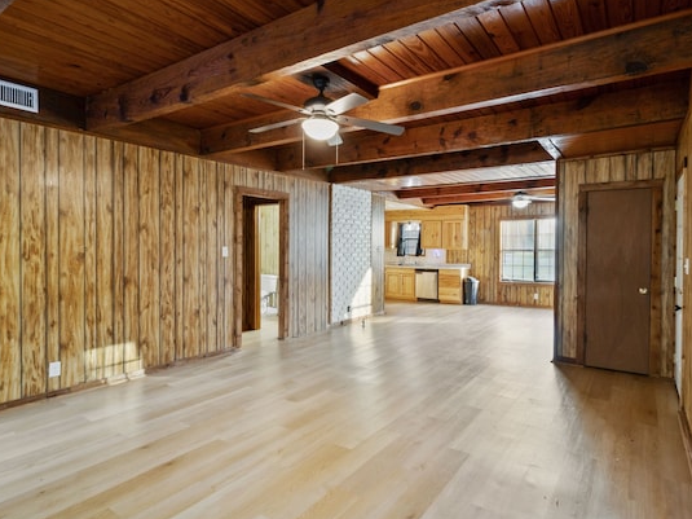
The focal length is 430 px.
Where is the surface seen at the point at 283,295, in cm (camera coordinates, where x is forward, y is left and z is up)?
(644, 94, -55)

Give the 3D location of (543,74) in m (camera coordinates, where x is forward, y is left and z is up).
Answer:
(2.87, -1.35, 1.26)

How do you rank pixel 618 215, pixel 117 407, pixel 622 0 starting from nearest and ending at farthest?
pixel 622 0 < pixel 117 407 < pixel 618 215

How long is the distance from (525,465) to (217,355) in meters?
3.96

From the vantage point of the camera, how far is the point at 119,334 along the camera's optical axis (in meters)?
4.51

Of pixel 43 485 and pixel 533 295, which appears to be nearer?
pixel 43 485

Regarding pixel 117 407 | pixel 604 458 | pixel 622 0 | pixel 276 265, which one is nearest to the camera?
pixel 622 0

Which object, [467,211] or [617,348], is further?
[467,211]

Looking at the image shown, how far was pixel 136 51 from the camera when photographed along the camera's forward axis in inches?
121

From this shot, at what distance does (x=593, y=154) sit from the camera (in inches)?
192

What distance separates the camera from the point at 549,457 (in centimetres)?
279

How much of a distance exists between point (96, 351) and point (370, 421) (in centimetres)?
286

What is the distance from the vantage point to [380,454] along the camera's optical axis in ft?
9.32

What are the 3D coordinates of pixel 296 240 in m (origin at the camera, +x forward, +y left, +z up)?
(6.66, 0.77, 0.30)

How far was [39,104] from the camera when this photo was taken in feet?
12.4

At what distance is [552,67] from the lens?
9.31ft

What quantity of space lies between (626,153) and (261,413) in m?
4.74

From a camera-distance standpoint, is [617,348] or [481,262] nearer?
[617,348]

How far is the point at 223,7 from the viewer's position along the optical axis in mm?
2471

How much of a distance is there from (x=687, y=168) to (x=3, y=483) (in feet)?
17.3

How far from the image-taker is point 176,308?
5.05 metres

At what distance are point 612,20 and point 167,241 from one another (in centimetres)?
454

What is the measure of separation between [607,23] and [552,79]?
0.41 meters
